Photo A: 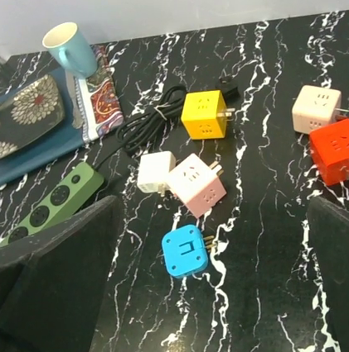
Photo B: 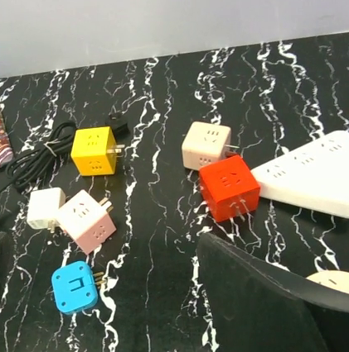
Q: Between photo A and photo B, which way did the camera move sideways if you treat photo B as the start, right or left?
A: left
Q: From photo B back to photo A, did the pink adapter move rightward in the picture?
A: yes
